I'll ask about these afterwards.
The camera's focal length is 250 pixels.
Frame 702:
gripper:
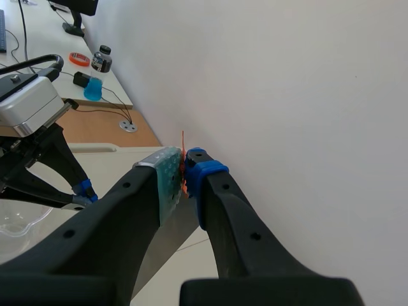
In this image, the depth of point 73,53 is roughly 1191 mm.
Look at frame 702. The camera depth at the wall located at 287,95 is 646 mm.
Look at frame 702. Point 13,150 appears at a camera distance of 224 mm.
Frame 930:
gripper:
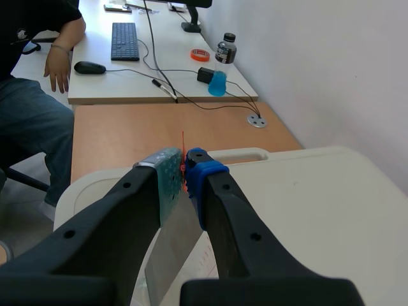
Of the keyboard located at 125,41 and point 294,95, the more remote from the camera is the keyboard located at 125,41.
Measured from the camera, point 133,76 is 946 mm away.
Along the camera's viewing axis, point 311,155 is 457 mm out.
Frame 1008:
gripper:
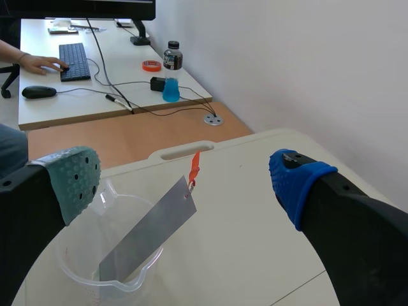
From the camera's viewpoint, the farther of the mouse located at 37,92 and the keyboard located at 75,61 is the keyboard.
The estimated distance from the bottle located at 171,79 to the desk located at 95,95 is 293 mm.
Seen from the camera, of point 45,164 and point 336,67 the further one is point 336,67.
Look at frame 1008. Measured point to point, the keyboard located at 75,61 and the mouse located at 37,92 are 310 mm apart.
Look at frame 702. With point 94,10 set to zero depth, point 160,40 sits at -213 mm.
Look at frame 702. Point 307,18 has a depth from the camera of 599 mm.
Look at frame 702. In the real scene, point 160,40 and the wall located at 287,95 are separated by 625 mm, point to point.
